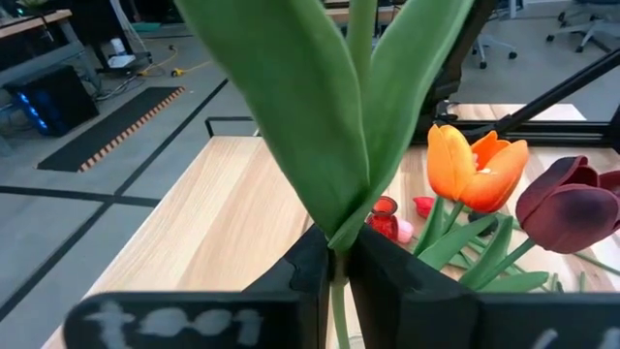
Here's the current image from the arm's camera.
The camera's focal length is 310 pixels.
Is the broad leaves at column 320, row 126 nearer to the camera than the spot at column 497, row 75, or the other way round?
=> The broad leaves at column 320, row 126.
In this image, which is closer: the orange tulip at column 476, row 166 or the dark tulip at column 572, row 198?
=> The dark tulip.
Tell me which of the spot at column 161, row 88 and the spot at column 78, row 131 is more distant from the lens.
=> The spot at column 161, row 88.
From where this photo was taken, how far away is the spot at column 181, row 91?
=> 3.1 metres.
